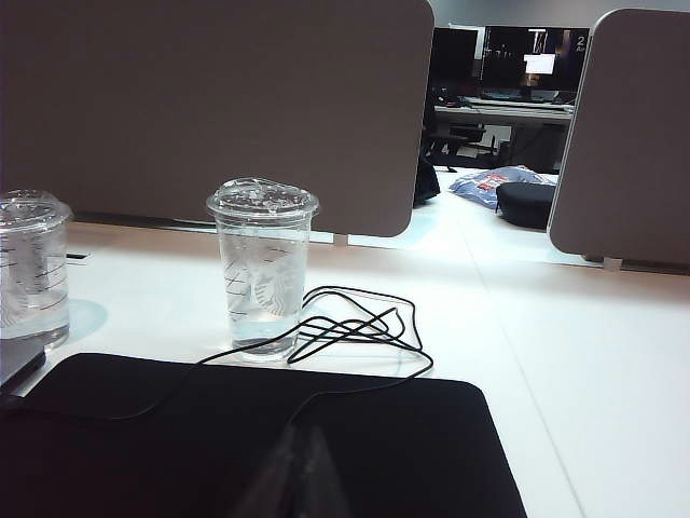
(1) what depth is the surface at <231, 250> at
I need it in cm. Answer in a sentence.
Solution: In this image, the depth of the surface at <231, 250> is roughly 41 cm.
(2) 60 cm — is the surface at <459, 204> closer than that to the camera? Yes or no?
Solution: No
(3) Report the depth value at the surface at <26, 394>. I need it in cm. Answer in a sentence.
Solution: The camera is separated from the surface at <26, 394> by 37 cm.
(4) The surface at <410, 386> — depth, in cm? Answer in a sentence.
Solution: The surface at <410, 386> is at a depth of 42 cm.
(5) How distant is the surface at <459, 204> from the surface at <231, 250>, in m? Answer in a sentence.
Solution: A straight line from the surface at <231, 250> to the surface at <459, 204> would be 0.69 m long.
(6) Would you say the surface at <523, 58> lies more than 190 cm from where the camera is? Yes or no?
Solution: Yes
